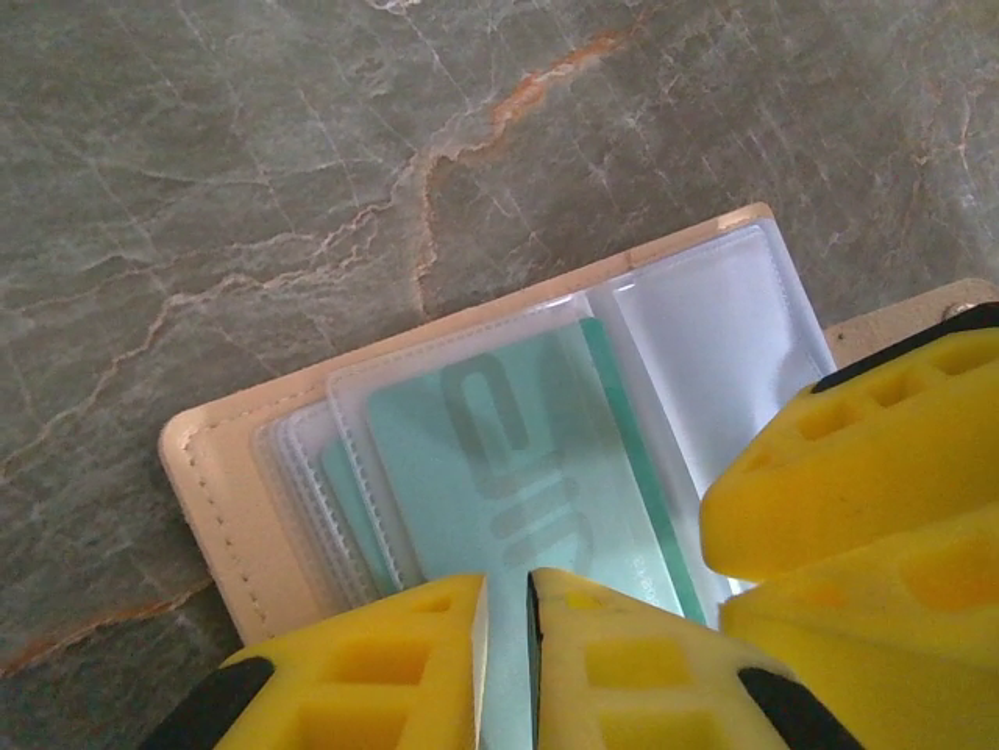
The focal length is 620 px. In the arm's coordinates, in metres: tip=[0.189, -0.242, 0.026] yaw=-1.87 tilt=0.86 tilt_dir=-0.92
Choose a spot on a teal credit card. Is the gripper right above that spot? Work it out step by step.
Teal credit card: pixel (511, 449)
Where the gripper would land: (475, 598)
Gap right in the picture ≈ 0.008 m
Gap up in the picture ≈ 0.024 m
Picture right, in the arm's axes = (cos(yaw), sin(yaw)) = (cos(-1.87), sin(-1.87)) = (-0.295, -0.956)
Picture up, in the arm's axes = (-sin(yaw), cos(yaw)) = (0.956, -0.295)
Move = gap right * picture right + gap up * picture up = 0.008 * (-0.295, -0.956) + 0.024 * (0.956, -0.295) = (0.021, -0.015) m
New position = tip + move = (0.189, -0.242) + (0.021, -0.015) = (0.210, -0.257) m
Distance to move = sqrt(0.021^2 + (-0.015)^2) = 0.026 m
Lined up (within 0.02 m)? 0.026 >= 0.02, so no
